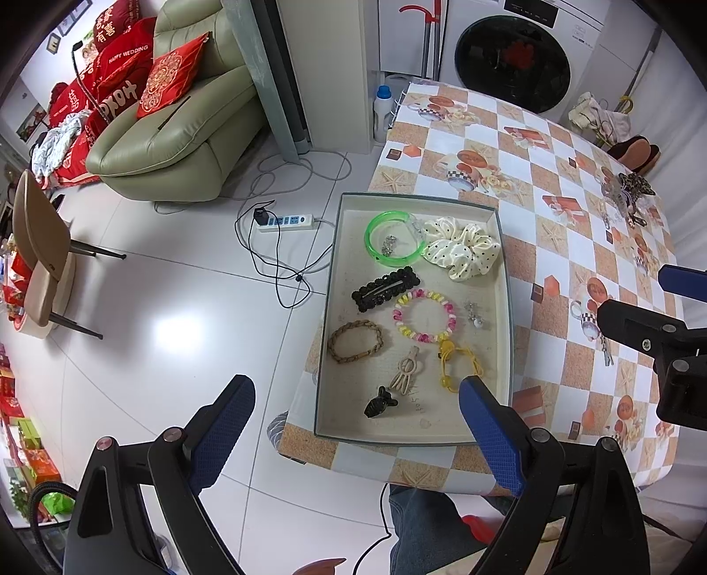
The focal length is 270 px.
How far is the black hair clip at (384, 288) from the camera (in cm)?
32.8
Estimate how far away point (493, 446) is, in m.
0.074
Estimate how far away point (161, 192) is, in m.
0.859
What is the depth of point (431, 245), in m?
0.323
